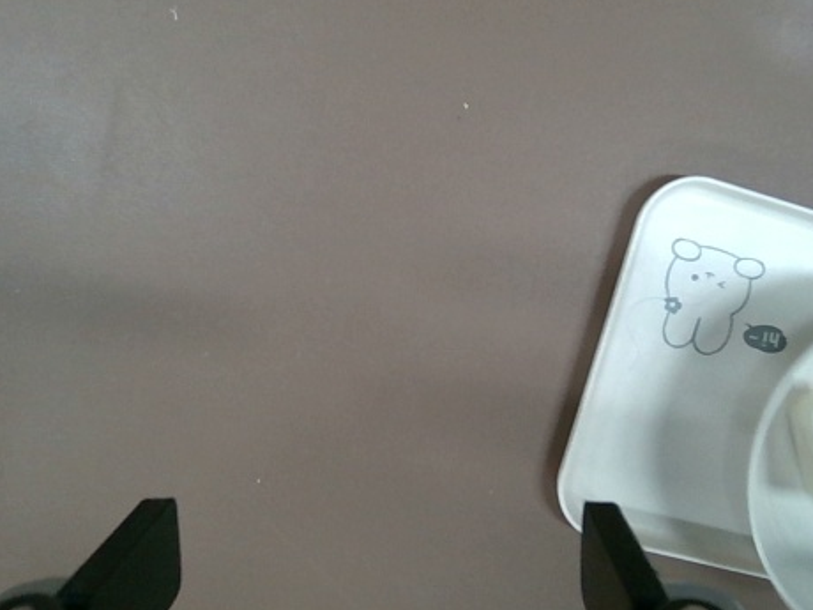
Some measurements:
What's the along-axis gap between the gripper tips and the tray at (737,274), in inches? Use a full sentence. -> To be level with the tray, the gripper must still advance 9 inches.
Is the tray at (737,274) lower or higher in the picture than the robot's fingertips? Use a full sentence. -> In the picture, the tray at (737,274) appears higher than the robot's fingertips.
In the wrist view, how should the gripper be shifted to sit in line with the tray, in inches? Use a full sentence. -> The alignment correction needed for the tray in the gripper's own frame is 8 inches right and 2 inches up.
